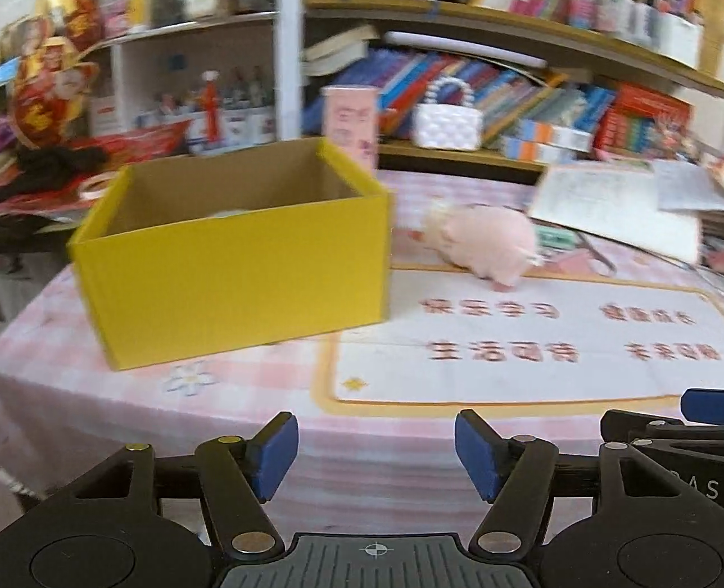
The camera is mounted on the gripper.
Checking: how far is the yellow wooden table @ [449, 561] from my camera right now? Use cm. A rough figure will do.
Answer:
I can't find the yellow wooden table in this picture.
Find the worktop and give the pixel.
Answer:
[265, 397]
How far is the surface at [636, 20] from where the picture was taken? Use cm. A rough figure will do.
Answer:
54 cm
